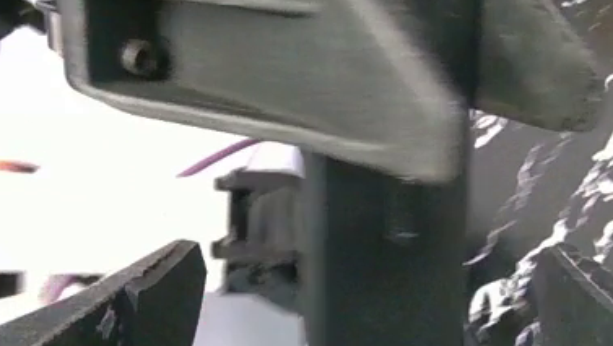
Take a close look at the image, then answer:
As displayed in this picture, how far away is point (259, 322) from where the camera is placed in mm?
729

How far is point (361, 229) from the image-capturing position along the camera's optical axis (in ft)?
0.421

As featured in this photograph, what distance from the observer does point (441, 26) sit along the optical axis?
0.460ft

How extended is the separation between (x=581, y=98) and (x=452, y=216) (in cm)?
3.5

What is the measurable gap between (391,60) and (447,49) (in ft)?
0.134

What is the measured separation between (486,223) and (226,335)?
410mm

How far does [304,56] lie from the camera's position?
0.391 ft

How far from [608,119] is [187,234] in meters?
0.268

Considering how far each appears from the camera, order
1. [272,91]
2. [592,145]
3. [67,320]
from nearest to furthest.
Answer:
1. [67,320]
2. [272,91]
3. [592,145]

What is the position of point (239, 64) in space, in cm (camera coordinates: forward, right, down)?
(13.2, -1.2, -2.0)

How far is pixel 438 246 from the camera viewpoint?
13.4 cm

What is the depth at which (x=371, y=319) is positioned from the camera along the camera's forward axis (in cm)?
13.0

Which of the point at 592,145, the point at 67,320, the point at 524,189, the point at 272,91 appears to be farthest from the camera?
the point at 524,189

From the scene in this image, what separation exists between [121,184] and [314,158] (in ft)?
1.181

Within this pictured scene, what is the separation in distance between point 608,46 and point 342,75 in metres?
0.350

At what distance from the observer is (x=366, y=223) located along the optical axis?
0.422 feet

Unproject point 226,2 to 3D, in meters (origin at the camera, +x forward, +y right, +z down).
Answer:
(0.128, -0.014, -0.030)

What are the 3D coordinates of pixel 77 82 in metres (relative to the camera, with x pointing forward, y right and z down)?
(0.143, -0.044, -0.018)

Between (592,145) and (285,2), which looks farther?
(592,145)

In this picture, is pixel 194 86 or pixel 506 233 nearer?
pixel 194 86

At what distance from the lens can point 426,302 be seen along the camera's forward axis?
5.29 inches

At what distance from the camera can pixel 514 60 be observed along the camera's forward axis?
14.3cm

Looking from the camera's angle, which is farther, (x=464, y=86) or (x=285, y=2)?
(x=464, y=86)
